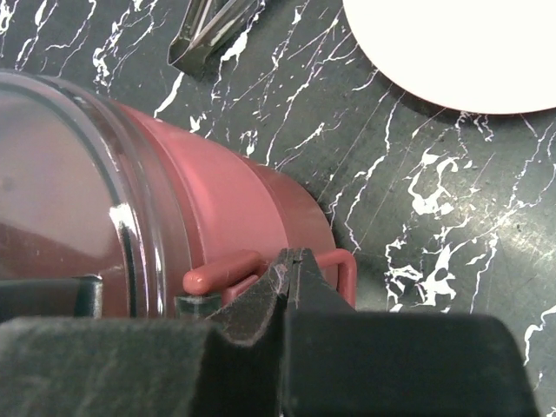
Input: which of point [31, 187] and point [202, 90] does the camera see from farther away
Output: point [202, 90]
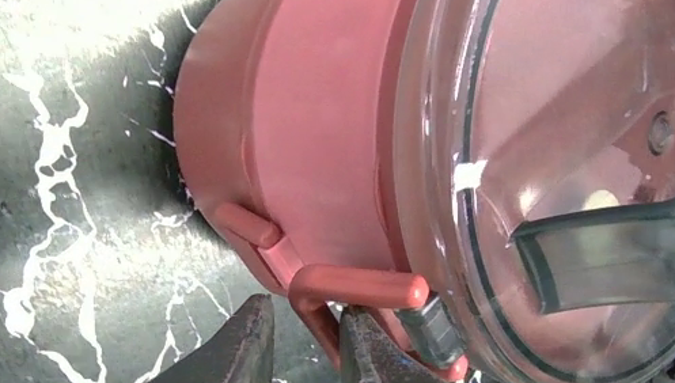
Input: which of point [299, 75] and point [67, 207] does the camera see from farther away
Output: point [67, 207]
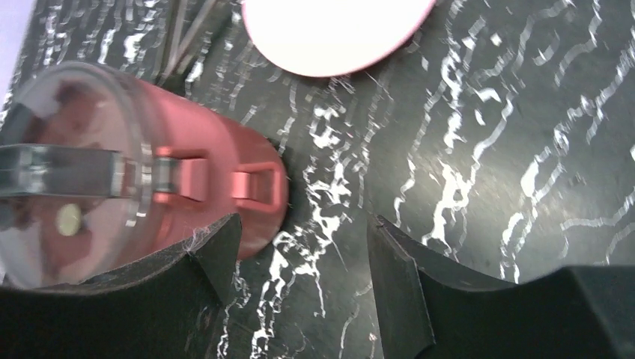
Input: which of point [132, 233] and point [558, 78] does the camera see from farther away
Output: point [558, 78]
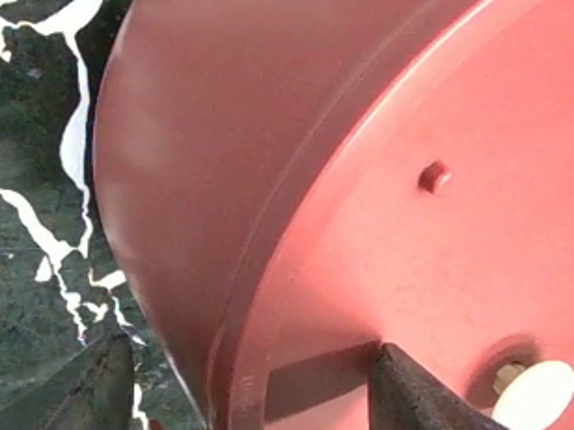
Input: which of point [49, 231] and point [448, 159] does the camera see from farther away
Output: point [49, 231]
